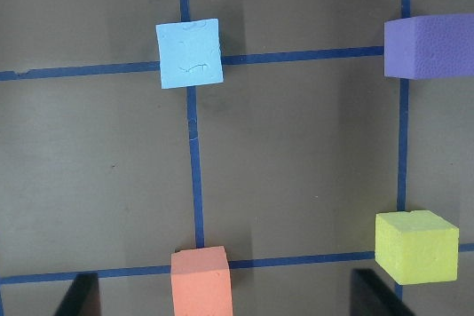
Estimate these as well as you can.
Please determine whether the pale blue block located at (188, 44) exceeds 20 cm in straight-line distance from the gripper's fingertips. Yes.
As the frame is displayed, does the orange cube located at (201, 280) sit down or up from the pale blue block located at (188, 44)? Down.
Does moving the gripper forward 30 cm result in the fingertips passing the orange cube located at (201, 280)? Yes.
